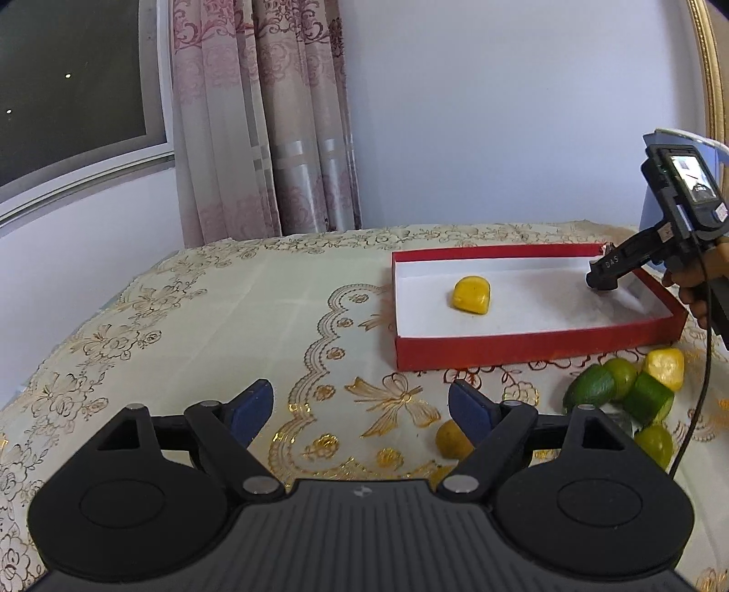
Give your best guess for how wide the yellow chunk near <472, 293> is. I need it in meters. Digits only. 0.039
quick check: the yellow chunk near <472, 293> or the small yellow-brown round fruit near <451, 442> closer to cam? small yellow-brown round fruit
I'm wondering how far the small yellow-brown round fruit near <451, 442> is from the yellow chunk near <472, 293>. I need it in meters. Digits only. 0.181
